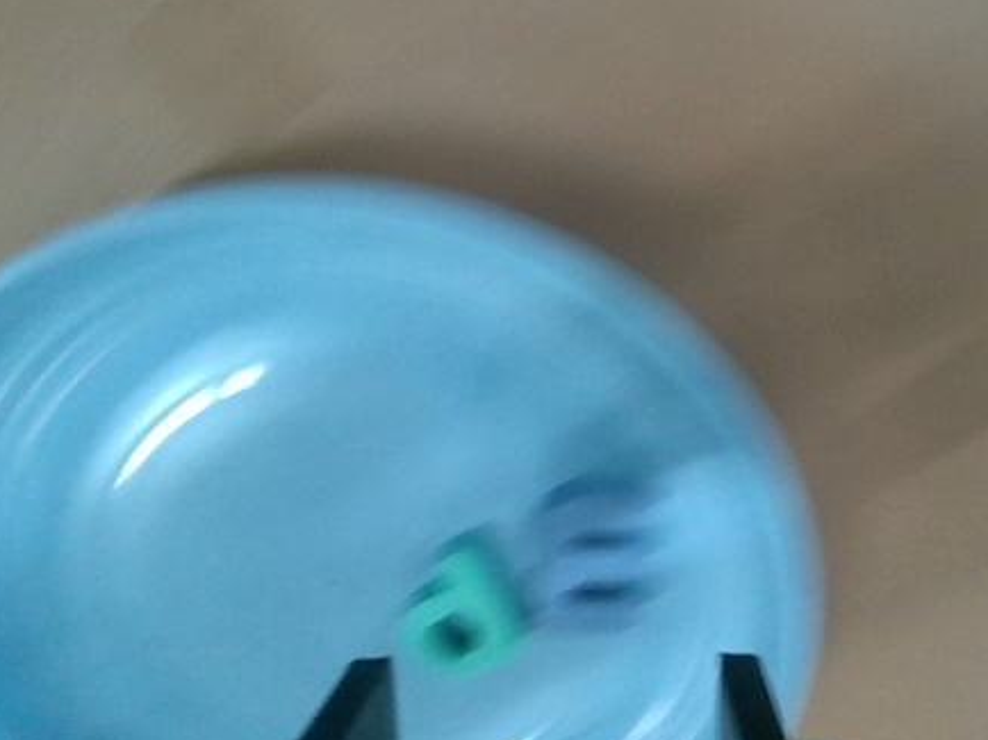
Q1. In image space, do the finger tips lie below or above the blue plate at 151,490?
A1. Below.

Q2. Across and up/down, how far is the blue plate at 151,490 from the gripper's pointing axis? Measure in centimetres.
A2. 8.9 cm to the left, 3.2 cm up.

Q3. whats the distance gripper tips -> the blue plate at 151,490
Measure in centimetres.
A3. 9.9 cm.

